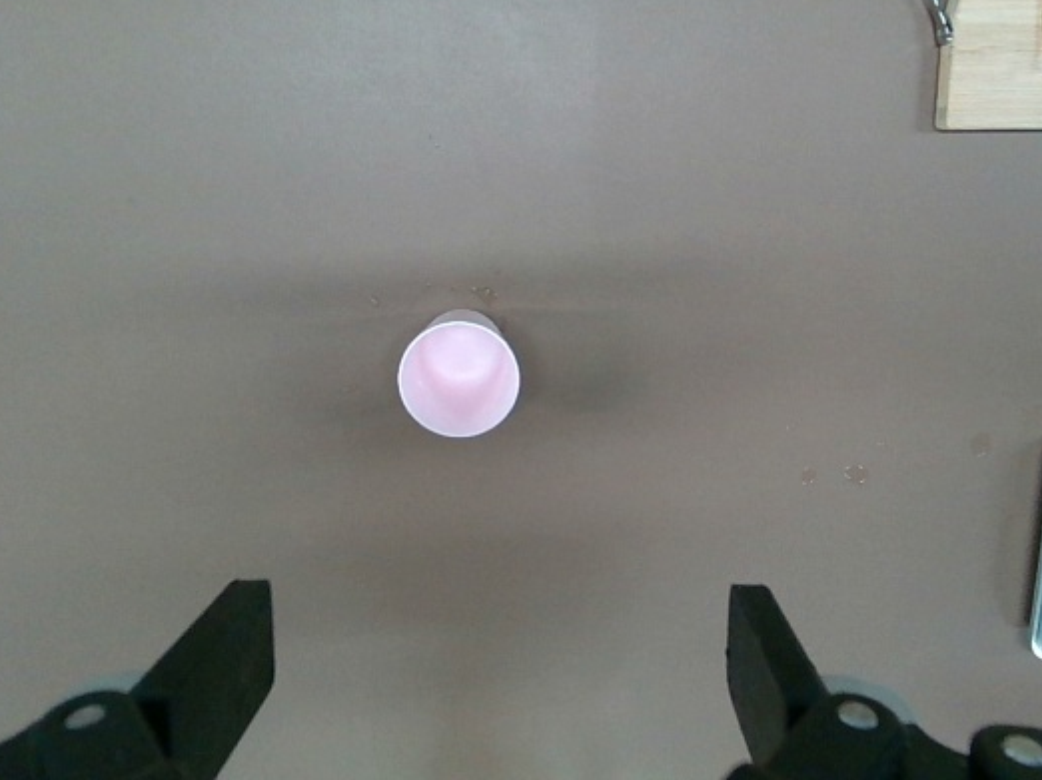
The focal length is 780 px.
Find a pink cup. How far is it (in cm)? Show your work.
Position in the image: (460, 372)
Edges: (417, 420), (501, 336)
Span in pixels = sqrt((501 - 417)**2 + (420 - 336)**2) = 119 px
Actual span ~ 7.7 cm
Distance from the camera = focal length * actual span / span in pixels = 780 * 7.7 / 119 = 50.5 cm
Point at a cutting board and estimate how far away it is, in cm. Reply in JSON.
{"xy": [1001, 80], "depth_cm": 55.3}
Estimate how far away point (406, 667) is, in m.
0.624
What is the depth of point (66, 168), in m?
0.514
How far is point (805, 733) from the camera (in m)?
0.102
